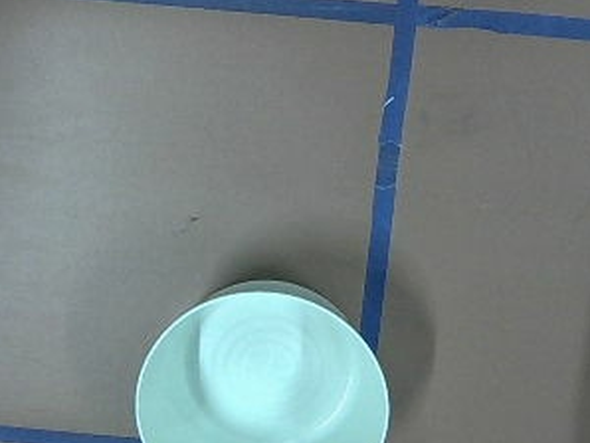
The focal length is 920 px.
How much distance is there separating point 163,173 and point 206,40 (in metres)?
0.069

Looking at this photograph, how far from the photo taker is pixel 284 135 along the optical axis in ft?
1.456

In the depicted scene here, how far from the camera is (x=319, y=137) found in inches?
17.46

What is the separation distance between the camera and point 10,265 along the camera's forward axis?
18.54 inches

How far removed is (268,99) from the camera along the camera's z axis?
439 mm

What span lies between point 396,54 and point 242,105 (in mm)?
78

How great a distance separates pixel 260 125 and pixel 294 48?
4.1 centimetres

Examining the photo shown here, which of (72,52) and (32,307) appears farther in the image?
(32,307)

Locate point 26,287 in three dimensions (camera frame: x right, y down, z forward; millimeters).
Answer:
(-137, 33, 474)

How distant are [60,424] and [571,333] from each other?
0.270 metres

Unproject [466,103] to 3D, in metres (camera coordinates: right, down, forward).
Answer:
(0.082, -0.056, 0.436)

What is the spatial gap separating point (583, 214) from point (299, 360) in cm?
15.9

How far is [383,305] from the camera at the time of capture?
469 mm

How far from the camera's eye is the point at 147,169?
1.483ft

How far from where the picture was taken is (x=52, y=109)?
0.445 metres

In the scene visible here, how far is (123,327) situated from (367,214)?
0.454 ft

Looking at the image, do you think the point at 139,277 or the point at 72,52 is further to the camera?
the point at 139,277

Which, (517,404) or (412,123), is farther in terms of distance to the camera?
(517,404)

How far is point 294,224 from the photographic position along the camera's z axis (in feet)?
1.501

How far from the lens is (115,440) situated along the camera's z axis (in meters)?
0.498

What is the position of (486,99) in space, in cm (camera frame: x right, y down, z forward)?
(9.1, -5.8, 43.5)
